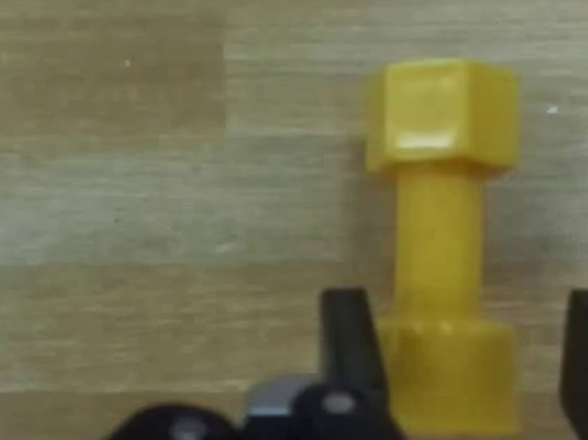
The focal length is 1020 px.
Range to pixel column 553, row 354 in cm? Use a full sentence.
Measured from the camera, pixel column 553, row 354 is 21.7 cm away.
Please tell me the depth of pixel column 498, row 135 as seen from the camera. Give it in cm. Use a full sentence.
From where the picture was taken, pixel column 498, row 135 is about 18.8 cm away.
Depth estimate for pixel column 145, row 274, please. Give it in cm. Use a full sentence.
The depth of pixel column 145, row 274 is 22.3 cm.
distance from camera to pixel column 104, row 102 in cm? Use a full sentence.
The picture puts pixel column 104, row 102 at a depth of 22.5 cm.
